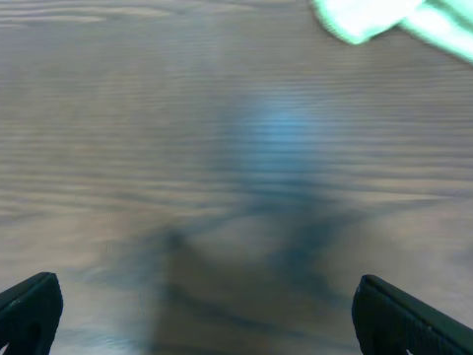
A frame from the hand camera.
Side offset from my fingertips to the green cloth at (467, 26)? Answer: right 0.195 m
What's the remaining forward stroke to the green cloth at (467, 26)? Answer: 0.189 m
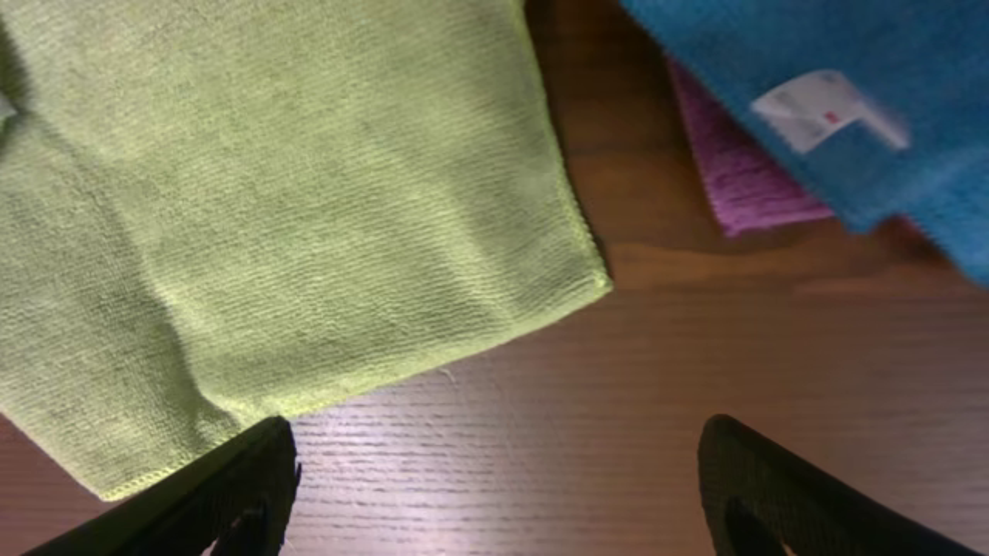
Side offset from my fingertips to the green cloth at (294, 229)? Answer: left 0.068 m
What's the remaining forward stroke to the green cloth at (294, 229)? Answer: 0.091 m
